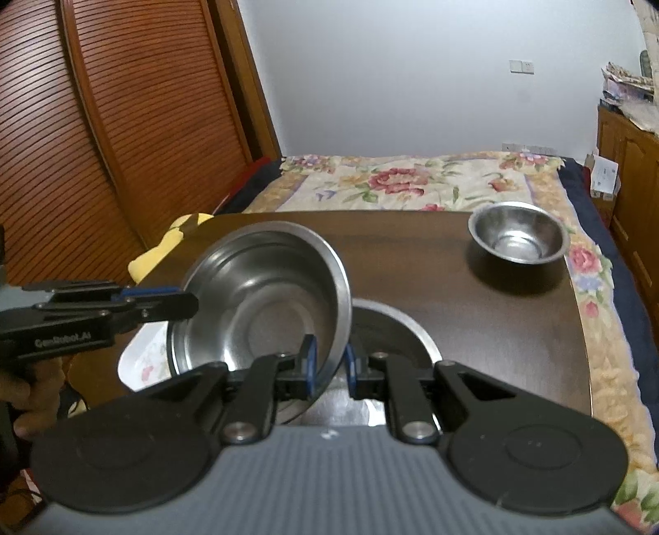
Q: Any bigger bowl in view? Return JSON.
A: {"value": true}
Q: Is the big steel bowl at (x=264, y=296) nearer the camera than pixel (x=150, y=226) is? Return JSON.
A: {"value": true}
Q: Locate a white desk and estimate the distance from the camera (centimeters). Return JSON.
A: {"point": null, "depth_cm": null}
